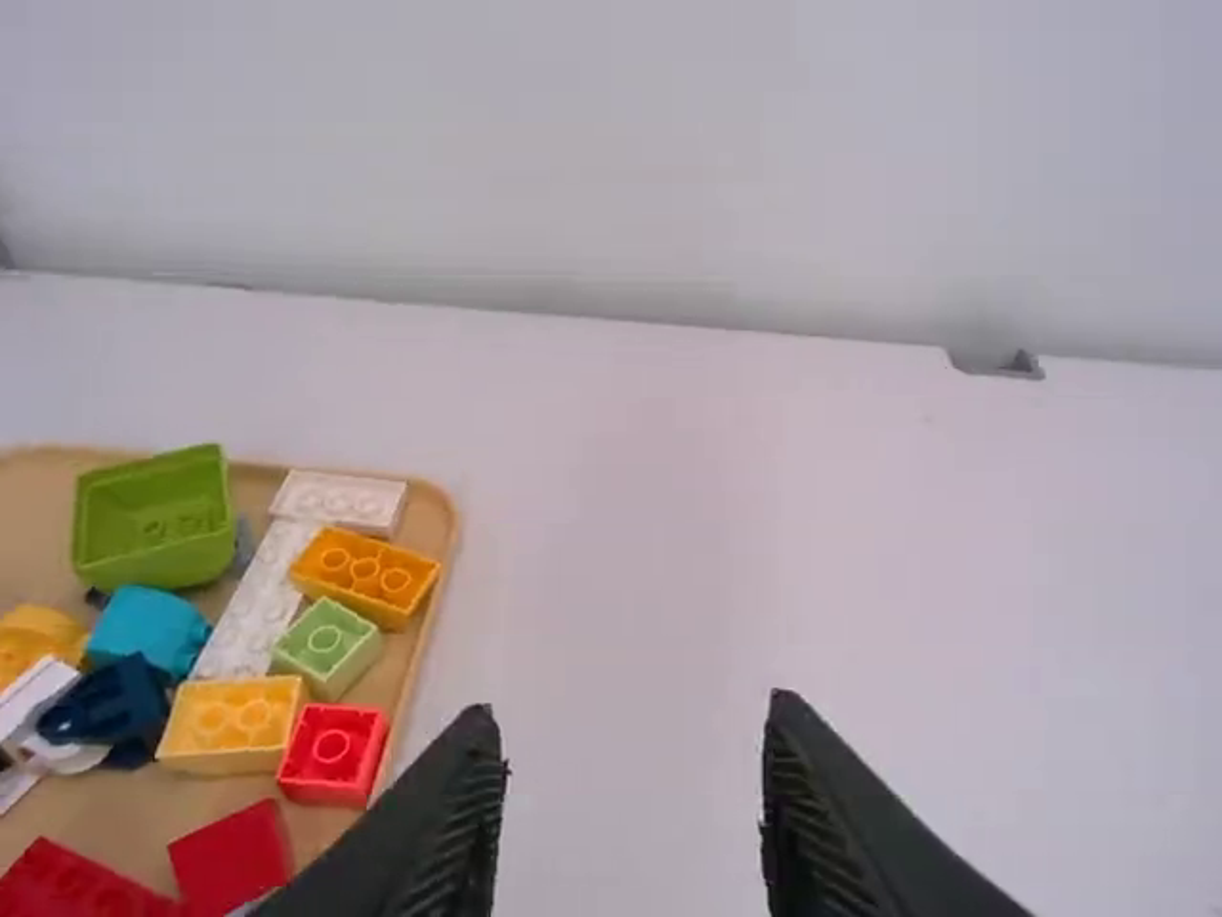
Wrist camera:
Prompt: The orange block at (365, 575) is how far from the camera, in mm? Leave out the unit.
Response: 356

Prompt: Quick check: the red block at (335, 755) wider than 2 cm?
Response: yep

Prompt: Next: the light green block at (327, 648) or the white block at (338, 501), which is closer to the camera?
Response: light green block

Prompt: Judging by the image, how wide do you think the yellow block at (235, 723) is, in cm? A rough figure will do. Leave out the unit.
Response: 5

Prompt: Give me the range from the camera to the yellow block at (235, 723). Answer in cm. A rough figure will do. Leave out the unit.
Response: 29

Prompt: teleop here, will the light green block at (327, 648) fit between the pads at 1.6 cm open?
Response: nope

